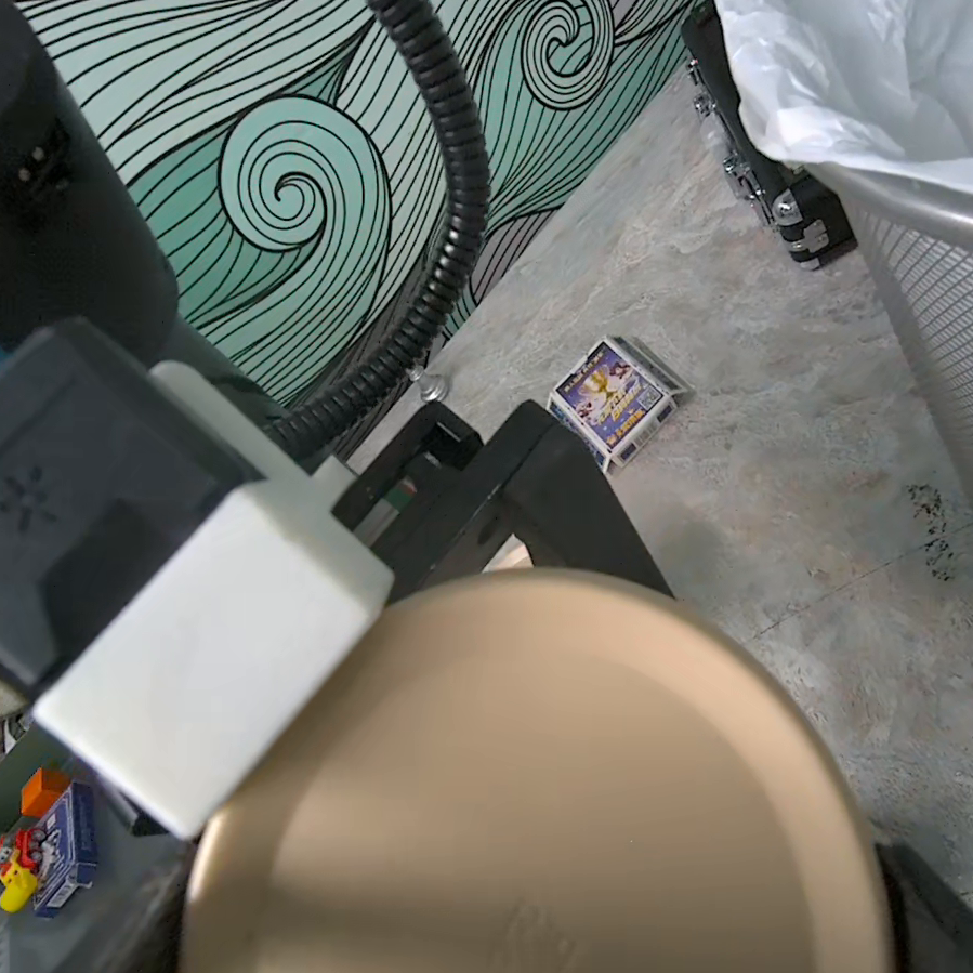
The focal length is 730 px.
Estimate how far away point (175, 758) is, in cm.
7.3
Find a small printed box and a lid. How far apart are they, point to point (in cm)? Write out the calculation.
Small printed box: at (613, 396), depth ≈ 56.0 cm
Lid: at (534, 910), depth ≈ 7.5 cm
Gap across the image ≈ 11.2 cm
Depth gap = 56.0 - 7.5 = 48.5 cm
Straight-line distance = √(gap across the image² + depth gap²) = √(11.2² + 48.5²) = 49.8 cm
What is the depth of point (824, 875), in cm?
7.5
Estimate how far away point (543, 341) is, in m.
0.660
